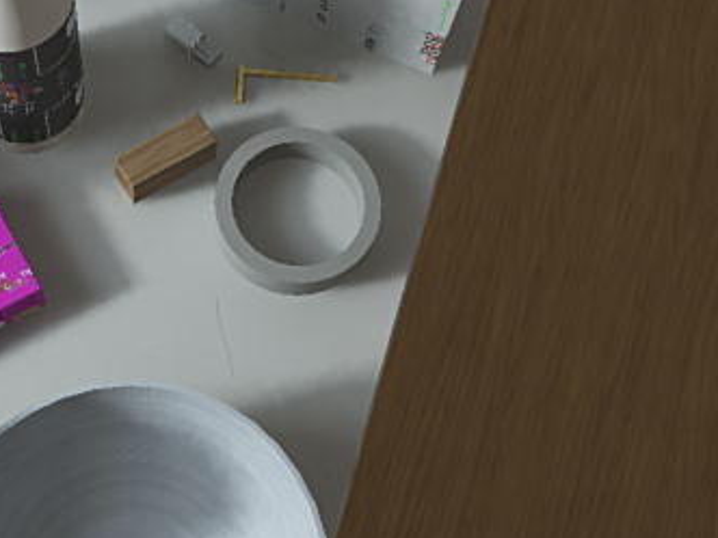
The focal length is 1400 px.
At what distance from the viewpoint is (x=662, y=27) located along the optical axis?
2001 millimetres

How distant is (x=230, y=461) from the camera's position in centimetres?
73.1

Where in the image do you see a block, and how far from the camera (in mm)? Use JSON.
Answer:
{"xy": [165, 158], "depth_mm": 787}

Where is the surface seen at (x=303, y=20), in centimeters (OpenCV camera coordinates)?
(-3.4, -15.3, 85.2)

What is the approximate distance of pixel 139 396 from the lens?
712 millimetres

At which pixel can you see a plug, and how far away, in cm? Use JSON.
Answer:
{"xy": [191, 42], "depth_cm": 82.6}

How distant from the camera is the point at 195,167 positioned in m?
0.812

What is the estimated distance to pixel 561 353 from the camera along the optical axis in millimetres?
1822

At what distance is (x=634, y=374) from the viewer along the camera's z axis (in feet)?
5.991

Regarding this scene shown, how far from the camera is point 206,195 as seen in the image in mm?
812

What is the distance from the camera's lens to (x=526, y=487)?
176.0 centimetres

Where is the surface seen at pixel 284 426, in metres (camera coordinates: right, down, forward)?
(-0.041, 0.087, 0.775)
